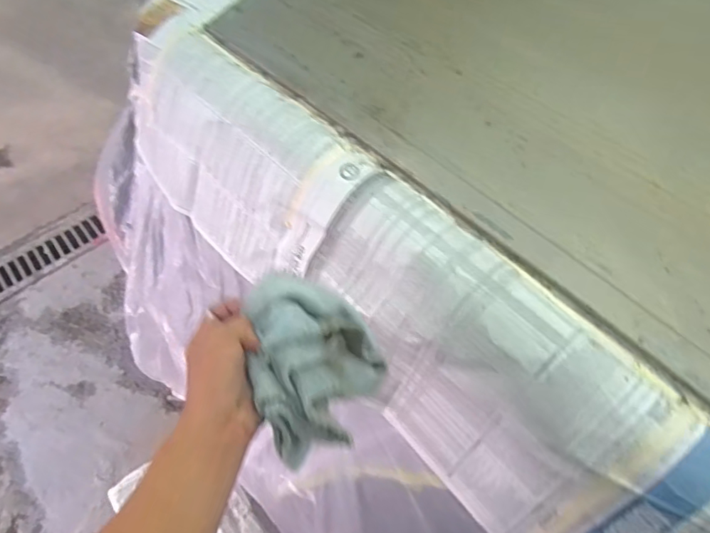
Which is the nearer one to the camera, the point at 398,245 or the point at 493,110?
the point at 398,245

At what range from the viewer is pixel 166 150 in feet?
3.065

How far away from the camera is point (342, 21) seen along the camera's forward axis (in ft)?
2.898

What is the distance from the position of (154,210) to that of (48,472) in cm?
159.3

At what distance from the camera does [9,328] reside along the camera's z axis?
2.261 metres

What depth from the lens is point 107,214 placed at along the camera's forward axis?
119.0 centimetres

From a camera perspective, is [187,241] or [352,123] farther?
[187,241]

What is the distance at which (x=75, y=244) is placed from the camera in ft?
8.327

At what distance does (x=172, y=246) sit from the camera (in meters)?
1.020

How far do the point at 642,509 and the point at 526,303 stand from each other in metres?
0.223

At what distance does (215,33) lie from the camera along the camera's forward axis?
0.915 meters

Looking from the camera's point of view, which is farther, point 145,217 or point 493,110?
point 145,217

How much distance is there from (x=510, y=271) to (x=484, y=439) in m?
0.199

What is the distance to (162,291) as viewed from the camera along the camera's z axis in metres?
1.085

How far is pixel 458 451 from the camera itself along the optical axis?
64.0cm

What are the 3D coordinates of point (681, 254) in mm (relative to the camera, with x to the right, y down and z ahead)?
(368, -13, 581)

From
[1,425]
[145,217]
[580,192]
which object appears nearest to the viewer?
[580,192]

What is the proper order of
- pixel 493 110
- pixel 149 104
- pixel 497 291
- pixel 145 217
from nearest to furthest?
pixel 497 291 < pixel 493 110 < pixel 149 104 < pixel 145 217

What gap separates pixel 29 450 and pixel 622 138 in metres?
2.330

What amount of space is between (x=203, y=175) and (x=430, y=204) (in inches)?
16.45

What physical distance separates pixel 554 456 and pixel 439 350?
0.532 ft

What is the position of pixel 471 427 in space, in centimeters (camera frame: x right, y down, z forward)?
(13.8, 19.2, 61.4)

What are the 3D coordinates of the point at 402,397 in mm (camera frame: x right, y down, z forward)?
(62, 175, 684)
